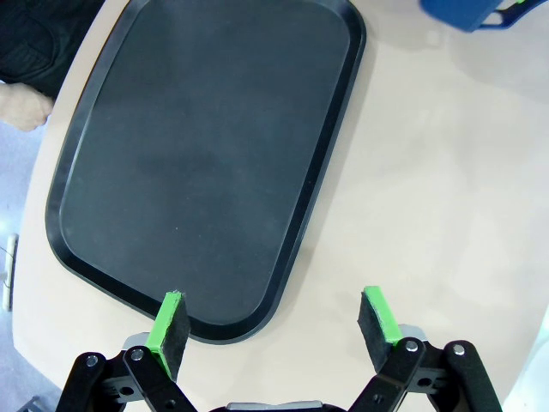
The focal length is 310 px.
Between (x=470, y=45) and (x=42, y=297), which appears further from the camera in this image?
(x=42, y=297)

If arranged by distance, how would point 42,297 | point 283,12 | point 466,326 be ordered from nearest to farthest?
point 466,326 < point 283,12 < point 42,297

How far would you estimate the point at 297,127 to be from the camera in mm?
254

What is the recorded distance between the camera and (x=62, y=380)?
28.7 centimetres

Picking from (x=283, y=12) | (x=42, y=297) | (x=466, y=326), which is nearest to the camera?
(x=466, y=326)

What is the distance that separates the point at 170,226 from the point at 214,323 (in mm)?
94

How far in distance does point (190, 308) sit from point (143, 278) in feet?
0.173

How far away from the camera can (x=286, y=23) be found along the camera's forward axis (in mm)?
259

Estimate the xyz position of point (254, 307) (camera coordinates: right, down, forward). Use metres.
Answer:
(-0.016, 0.081, 0.253)

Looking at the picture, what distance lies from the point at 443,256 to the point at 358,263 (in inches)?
3.00

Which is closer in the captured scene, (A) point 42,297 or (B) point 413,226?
(B) point 413,226

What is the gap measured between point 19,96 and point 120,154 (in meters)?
0.269

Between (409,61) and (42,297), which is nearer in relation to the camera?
(409,61)

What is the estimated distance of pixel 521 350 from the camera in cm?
22.0

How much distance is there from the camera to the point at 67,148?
0.915 ft

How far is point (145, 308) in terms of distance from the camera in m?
0.256

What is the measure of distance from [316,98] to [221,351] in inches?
9.41

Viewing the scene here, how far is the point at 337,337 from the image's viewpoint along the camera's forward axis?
0.247 m

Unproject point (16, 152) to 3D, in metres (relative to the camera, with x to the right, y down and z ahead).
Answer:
(-1.519, -0.351, 1.362)

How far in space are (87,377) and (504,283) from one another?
1.032ft

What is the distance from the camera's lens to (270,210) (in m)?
0.255

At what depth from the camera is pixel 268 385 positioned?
25.3 centimetres

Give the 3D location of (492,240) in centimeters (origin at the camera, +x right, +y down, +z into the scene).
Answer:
(19.8, 2.6, 23.1)
